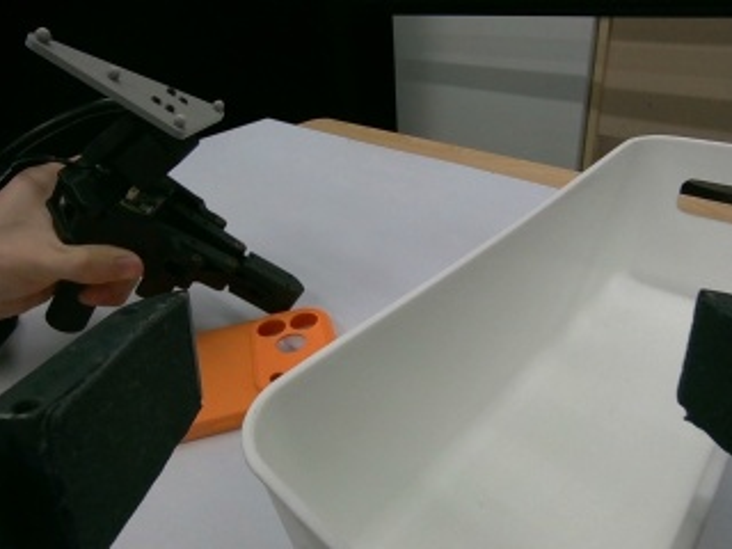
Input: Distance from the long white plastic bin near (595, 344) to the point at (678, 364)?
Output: Just about 4.1 cm.
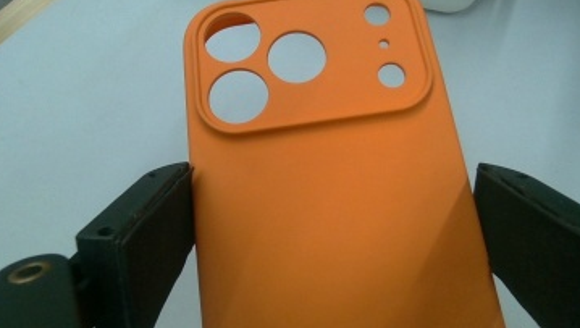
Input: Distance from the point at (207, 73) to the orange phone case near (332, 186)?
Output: Just about 4.4 cm.
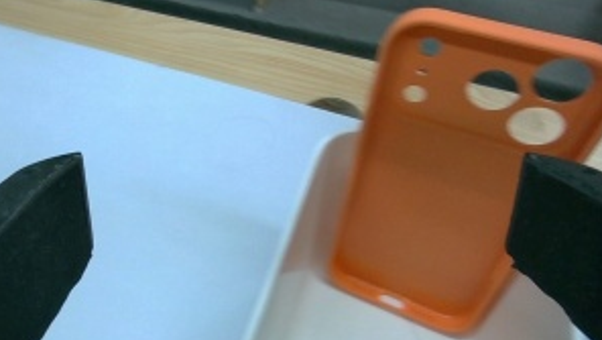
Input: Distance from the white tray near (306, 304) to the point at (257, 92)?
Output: Just about 17.1 cm.
